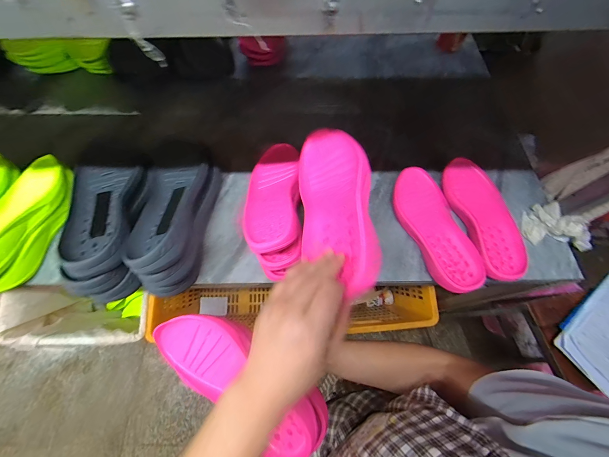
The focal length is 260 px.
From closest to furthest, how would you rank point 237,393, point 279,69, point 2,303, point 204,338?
point 237,393 → point 204,338 → point 279,69 → point 2,303

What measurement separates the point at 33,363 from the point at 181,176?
4.997ft

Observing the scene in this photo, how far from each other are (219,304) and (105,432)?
0.738m

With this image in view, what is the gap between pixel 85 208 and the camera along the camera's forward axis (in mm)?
453

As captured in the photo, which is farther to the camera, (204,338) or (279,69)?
(279,69)

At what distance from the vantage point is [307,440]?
29.0 centimetres

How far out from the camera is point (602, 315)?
26.18 inches

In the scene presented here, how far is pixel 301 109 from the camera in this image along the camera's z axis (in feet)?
2.381

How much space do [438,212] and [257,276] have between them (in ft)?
1.177

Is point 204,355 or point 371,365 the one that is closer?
point 204,355

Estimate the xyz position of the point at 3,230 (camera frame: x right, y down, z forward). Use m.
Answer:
(-0.483, 0.003, 0.415)

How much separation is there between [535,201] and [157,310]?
43.50 inches

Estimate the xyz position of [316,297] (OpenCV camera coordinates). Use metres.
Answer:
(0.010, 0.056, 0.210)

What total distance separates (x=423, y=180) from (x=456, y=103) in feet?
1.016

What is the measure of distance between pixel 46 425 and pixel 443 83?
203.6 centimetres

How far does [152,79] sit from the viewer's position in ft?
2.089

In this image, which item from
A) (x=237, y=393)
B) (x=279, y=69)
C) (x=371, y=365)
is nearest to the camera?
(x=237, y=393)

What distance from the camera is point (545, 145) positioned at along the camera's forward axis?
27.67 inches

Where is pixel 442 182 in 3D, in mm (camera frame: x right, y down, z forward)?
(282, -93, 528)

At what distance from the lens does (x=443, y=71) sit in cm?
67.9

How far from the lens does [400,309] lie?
3.399 ft

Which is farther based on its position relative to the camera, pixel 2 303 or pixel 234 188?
pixel 2 303

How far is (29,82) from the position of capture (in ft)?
2.290
